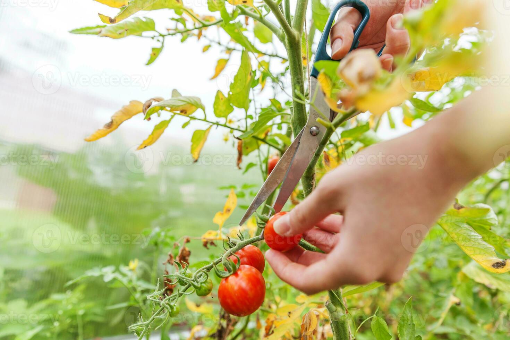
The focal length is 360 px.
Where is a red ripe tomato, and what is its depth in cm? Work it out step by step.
Pixel: (242, 291)
Opposite edges: (227, 312), (258, 270)
Size in pixels = sqrt((258 - 227)**2 + (312 - 270)**2) = 52 px
Actual size ~ 3.4 cm
Depth = focal length * actual size / size in pixels = 360 * 3.4 / 52 = 23.5 cm
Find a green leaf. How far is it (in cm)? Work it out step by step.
Pixel: (120, 29)
Opposite edges: (71, 32), (154, 26)
Size in pixels = sqrt((154 - 71)**2 + (32 - 26)**2) = 83 px
Actual size ~ 7.1 cm
Depth = focal length * actual size / size in pixels = 360 * 7.1 / 83 = 30.8 cm
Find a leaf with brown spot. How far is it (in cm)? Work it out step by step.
Pixel: (117, 120)
Opposite edges: (86, 141), (141, 102)
Size in pixels = sqrt((141 - 86)**2 + (141 - 102)**2) = 67 px
Actual size ~ 5.6 cm
Depth = focal length * actual size / size in pixels = 360 * 5.6 / 67 = 30.1 cm
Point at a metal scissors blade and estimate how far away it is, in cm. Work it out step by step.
Pixel: (294, 156)
Opposite edges: (242, 224), (325, 101)
Size in pixels = sqrt((325 - 242)**2 + (224 - 101)**2) = 148 px
Actual size ~ 10.5 cm
Depth = focal length * actual size / size in pixels = 360 * 10.5 / 148 = 25.5 cm
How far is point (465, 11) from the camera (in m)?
0.137
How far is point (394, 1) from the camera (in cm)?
30.6
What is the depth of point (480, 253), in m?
0.266
